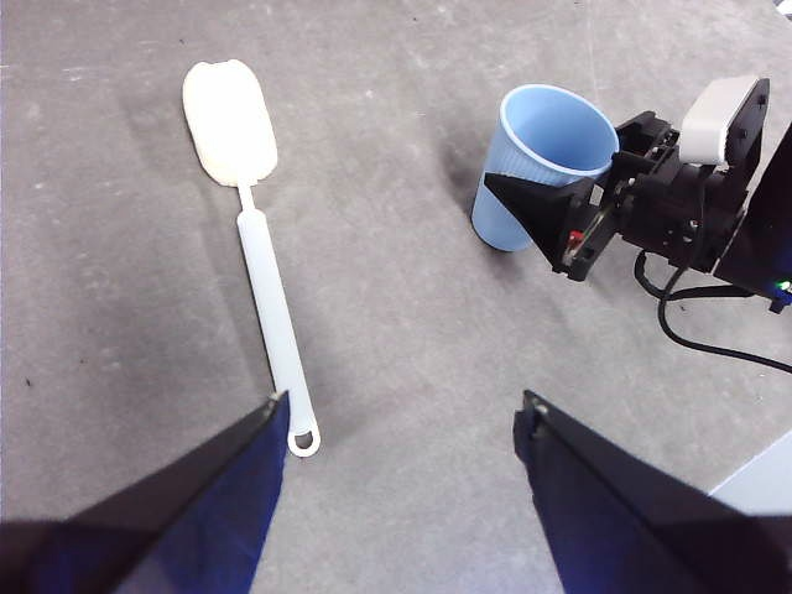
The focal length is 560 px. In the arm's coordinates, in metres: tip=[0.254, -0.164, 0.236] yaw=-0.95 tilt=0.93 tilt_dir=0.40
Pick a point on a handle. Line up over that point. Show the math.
Handle: at (251, 222)
Spot straight below the gripper: (297, 544)
Offset right in the image ≈ -0.052 m
Offset up in the image ≈ 0.195 m
Image right, in the arm's axes = (cos(yaw), sin(yaw)) = (cos(-0.95), sin(-0.95)) = (0.582, -0.813)
Image up, in the arm's axes = (-sin(yaw), cos(yaw)) = (0.813, 0.582)
Move = offset right · image right + offset up · image up = -0.052 · (0.582, -0.813) + 0.195 · (0.813, 0.582) = (0.128, 0.156) m
Goal = tip + move = (0.254, -0.164) + (0.128, 0.156) = (0.382, -0.008) m
Length of the move = √(0.128² + 0.156²) = 0.202 m
Already lined up (within 0.02 m)? 0.202 ≥ 0.02, so no
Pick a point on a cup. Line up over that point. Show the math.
Cup: at (553, 139)
Spot straight below the gripper: (297, 544)
Offset right in the image ≈ 0.157 m
Offset up in the image ≈ 0.278 m
Image right, in the arm's axes = (cos(yaw), sin(yaw)) = (cos(-0.95), sin(-0.95)) = (0.582, -0.813)
Image up, in the arm's axes = (-sin(yaw), cos(yaw)) = (0.813, 0.582)
Move = offset right · image right + offset up · image up = 0.157 · (0.582, -0.813) + 0.278 · (0.813, 0.582) = (0.317, 0.034) m
Goal = tip + move = (0.254, -0.164) + (0.317, 0.034) = (0.571, -0.130) m
Length of the move = √(0.317² + 0.034²) = 0.319 m
Already lined up (within 0.02 m)? 0.319 ≥ 0.02, so no
